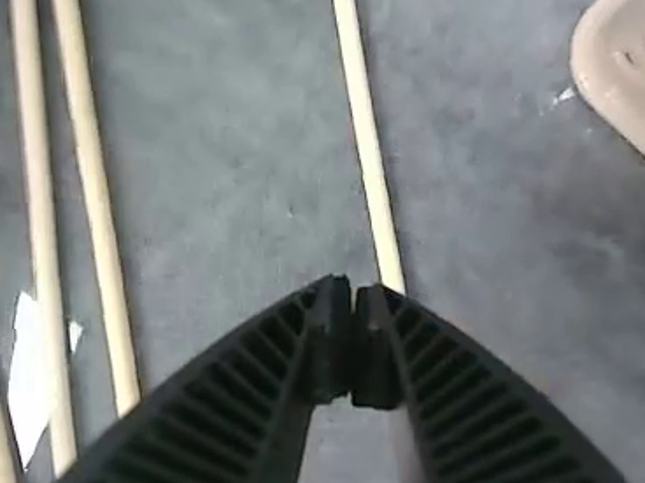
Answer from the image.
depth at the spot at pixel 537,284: 21.3 cm
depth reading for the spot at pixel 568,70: 20.9 cm
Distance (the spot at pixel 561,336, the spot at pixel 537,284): 1.6 cm
